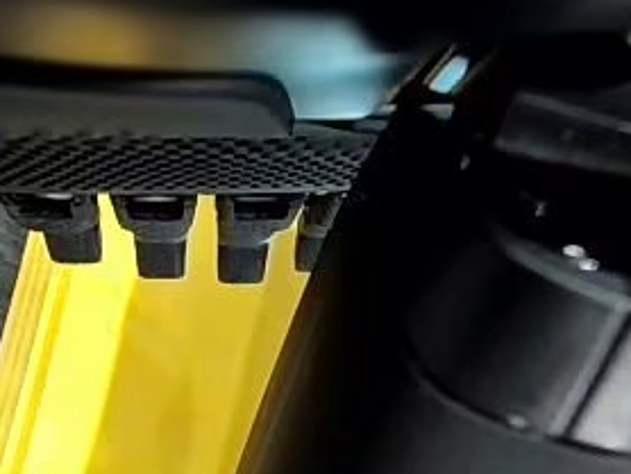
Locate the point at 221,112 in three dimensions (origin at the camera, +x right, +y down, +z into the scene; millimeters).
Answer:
(-10, -12, 71)

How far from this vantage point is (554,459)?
68 millimetres

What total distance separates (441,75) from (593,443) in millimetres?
37

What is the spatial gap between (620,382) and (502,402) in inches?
0.40

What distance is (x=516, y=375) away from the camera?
65mm

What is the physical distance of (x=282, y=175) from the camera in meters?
0.102

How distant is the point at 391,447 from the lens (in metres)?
0.070

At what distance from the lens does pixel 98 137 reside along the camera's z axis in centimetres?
8.1

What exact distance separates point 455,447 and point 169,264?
170 millimetres

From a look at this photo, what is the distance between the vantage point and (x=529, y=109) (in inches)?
2.64

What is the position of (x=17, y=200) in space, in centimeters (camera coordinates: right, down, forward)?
(-6.3, -0.8, 14.1)

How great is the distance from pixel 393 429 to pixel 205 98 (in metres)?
0.038

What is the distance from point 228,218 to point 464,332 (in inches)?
4.46

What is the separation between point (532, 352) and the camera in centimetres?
6.5

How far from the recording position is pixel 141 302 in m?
0.648

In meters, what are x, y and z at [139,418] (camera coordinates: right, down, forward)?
(-0.176, 0.183, 0.664)

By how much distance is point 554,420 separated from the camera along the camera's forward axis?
0.066 metres

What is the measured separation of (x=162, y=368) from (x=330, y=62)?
0.659m
